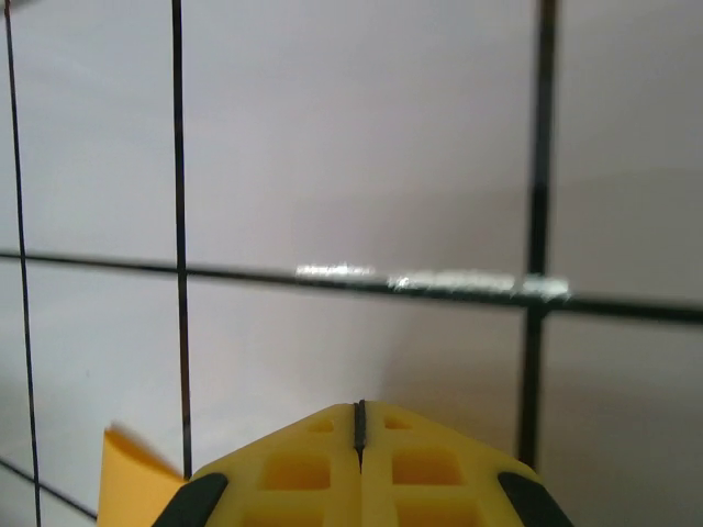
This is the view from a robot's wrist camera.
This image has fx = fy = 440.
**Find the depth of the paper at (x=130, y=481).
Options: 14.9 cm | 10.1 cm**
14.9 cm

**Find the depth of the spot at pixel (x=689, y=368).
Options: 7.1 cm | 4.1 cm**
7.1 cm

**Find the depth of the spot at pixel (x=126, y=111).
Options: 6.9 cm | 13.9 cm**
13.9 cm

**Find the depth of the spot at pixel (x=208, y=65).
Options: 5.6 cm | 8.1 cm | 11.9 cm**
11.9 cm

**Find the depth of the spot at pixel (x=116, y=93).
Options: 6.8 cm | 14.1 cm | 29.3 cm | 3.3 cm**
14.1 cm

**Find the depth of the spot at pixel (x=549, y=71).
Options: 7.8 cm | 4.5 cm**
7.8 cm

